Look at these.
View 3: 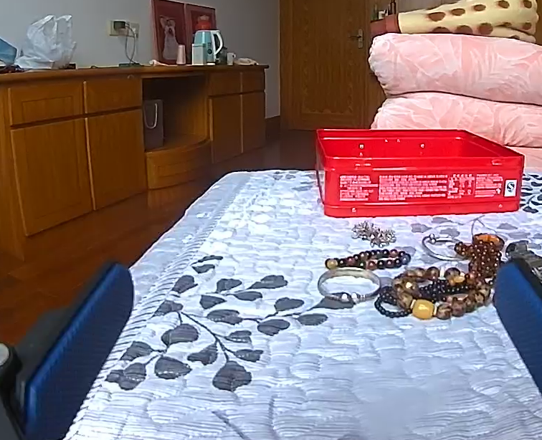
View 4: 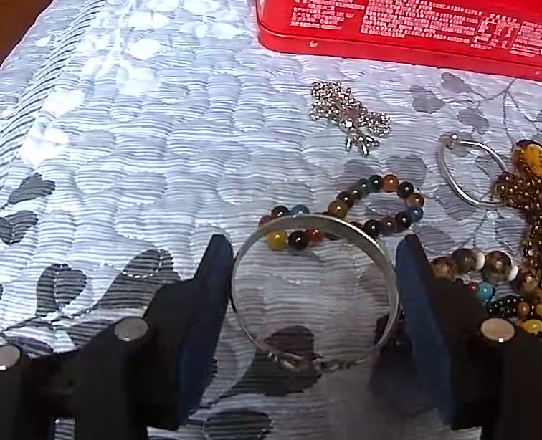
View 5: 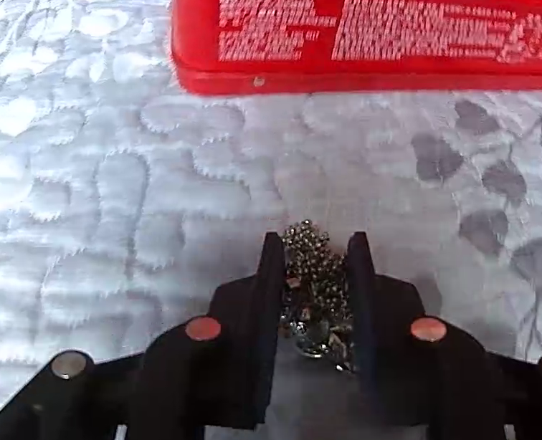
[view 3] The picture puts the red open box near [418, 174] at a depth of forty-seven centimetres.
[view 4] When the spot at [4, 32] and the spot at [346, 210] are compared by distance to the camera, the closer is the spot at [346, 210].
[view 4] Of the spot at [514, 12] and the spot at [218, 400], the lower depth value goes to the spot at [218, 400].
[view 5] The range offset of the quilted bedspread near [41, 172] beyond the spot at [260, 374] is seven centimetres.
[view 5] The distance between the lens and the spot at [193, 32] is fifteen centimetres.
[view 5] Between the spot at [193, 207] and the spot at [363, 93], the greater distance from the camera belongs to the spot at [363, 93].
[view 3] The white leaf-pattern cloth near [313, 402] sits twenty-two centimetres from the camera.
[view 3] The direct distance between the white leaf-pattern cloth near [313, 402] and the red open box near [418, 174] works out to thirty-three centimetres.
